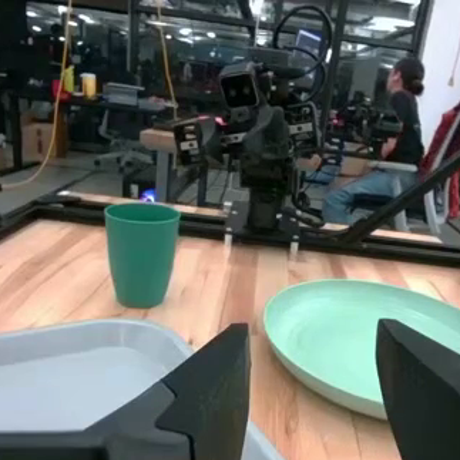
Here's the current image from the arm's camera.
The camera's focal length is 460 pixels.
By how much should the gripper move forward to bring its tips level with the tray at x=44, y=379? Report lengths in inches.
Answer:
8.6 inches
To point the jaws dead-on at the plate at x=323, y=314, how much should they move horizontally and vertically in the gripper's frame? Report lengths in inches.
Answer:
right 2.0 inches, down 7.1 inches
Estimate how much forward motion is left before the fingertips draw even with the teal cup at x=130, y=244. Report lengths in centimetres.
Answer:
34.8 centimetres
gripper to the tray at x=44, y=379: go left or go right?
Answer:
left
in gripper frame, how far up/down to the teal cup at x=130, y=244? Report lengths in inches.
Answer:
down 3.5 inches
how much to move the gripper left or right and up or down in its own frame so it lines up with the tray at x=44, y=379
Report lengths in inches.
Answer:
left 7.6 inches, down 6.3 inches
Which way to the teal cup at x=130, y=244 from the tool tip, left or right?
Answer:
left
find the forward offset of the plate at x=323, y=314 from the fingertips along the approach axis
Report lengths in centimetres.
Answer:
37.9 centimetres
